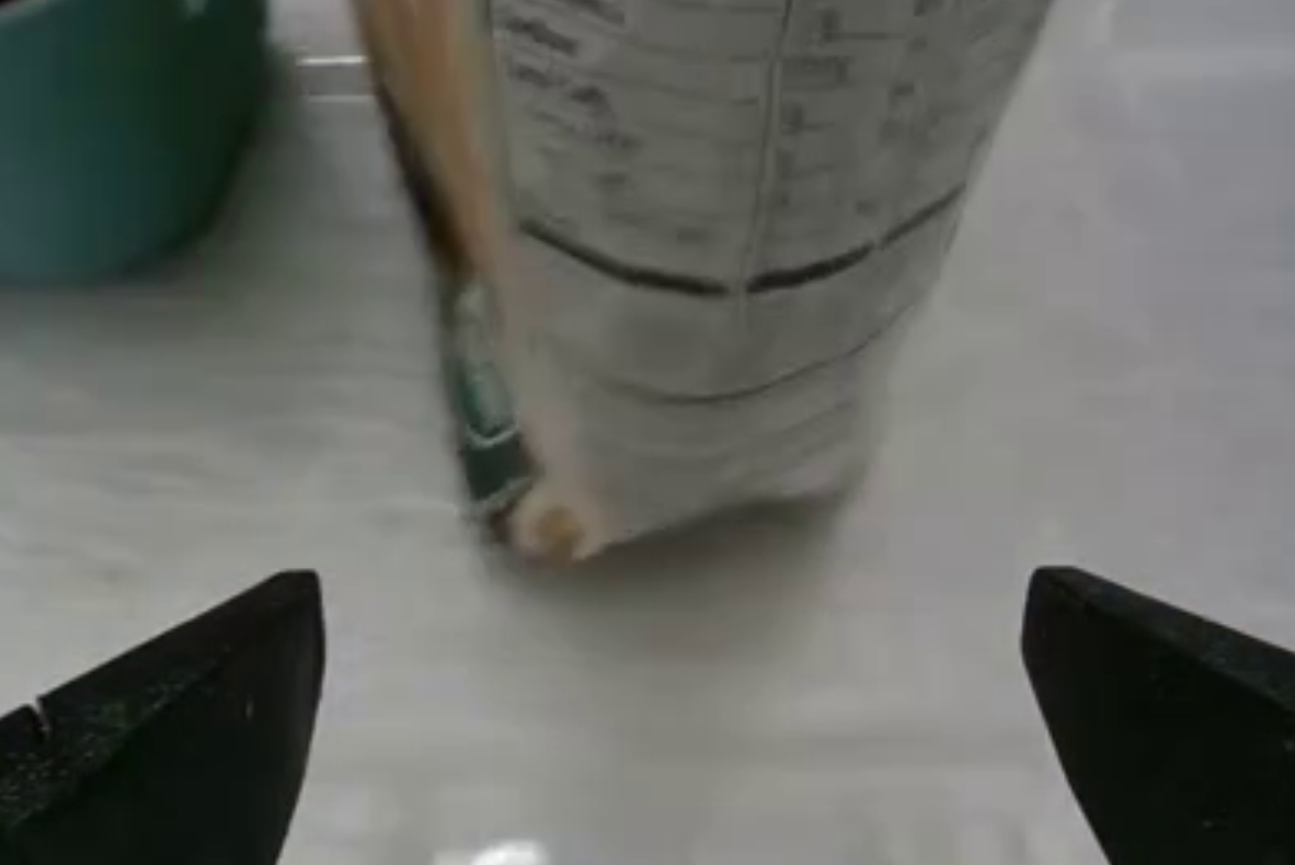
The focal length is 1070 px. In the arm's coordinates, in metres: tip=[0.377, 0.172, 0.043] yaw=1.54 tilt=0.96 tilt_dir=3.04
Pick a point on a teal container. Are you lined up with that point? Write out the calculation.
Teal container: at (80, 93)
Spot straight below the gripper: (622, 769)
Error right in the image ≈ -0.081 m
Error up in the image ≈ 0.079 m
Image right, in the arm's axes = (cos(yaw), sin(yaw)) = (cos(1.54), sin(1.54)) = (0.031, 1.000)
Image up, in the arm's axes = (-sin(yaw), cos(yaw)) = (-1.000, 0.031)
Move = error right × image right + error up × image up = -0.081 × (0.031, 1.000) + 0.079 × (-1.000, 0.031) = (-0.082, -0.079) m
Target = tip + move = (0.377, 0.172) + (-0.082, -0.079) = (0.295, 0.093) m
Distance to move = √((-0.082)² + (-0.079)²) = 0.114 m
Lined up (within 0.02 m)? 0.114 ≥ 0.02, so no
